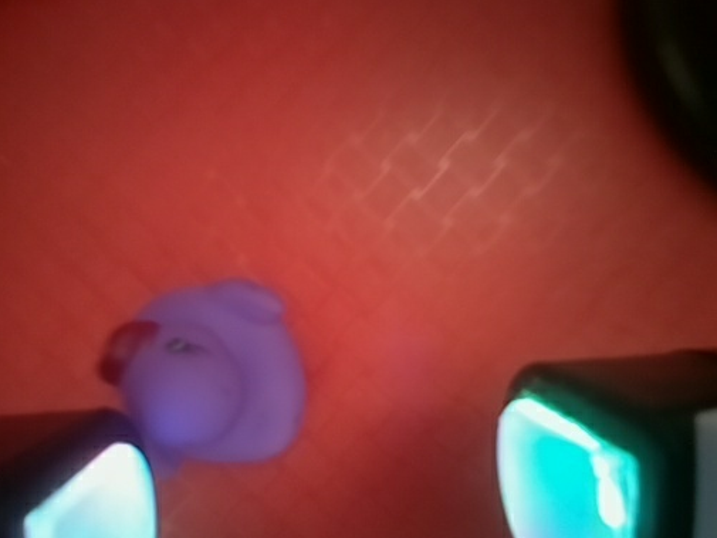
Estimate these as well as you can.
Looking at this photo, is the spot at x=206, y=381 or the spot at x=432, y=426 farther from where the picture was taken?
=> That's the spot at x=432, y=426.
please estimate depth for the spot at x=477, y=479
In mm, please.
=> About 91 millimeters.
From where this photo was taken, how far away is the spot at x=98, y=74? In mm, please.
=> Approximately 90 millimeters.
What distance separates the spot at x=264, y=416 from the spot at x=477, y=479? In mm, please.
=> Roughly 45 millimeters.
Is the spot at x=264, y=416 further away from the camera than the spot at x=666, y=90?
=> no
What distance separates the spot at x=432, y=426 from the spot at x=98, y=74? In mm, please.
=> 97 millimeters
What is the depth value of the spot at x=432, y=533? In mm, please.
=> The depth is 90 millimeters.
